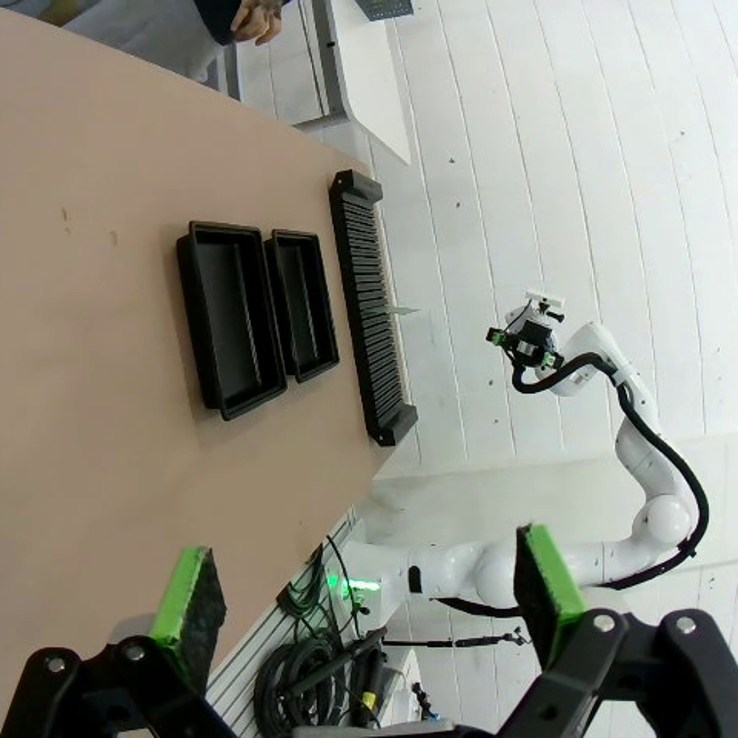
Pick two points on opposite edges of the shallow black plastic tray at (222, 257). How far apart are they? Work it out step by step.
Actual span ≈ 19.1 cm
Edges: (215, 223), (247, 409)
Apparent span = √((247 − 215)² + (409 − 223)²) = 189 px
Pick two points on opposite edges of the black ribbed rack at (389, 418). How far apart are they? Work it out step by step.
Actual span ≈ 47.7 cm
Edges: (352, 171), (394, 445)
Apparent span = √((394 − 352)² + (445 − 171)²) = 277 px
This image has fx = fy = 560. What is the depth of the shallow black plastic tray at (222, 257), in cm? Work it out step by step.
Depth = focal length × actual span ÷ apparent span = 560 × 19.1 ÷ 189 = 56.6 cm
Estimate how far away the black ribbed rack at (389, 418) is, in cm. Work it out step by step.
Depth = focal length × actual span ÷ apparent span = 560 × 47.7 ÷ 277 = 96.4 cm
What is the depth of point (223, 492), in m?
0.535
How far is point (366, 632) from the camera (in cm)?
113.9
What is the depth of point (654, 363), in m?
1.936
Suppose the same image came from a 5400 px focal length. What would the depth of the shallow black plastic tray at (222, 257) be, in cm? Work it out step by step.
Depth = focal length × actual span ÷ apparent span = 5400 × 19.1 ÷ 189 = 545.7 cm
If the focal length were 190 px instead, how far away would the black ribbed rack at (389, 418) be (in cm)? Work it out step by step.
Depth = focal length × actual span ÷ apparent span = 190 × 47.7 ÷ 277 = 32.7 cm
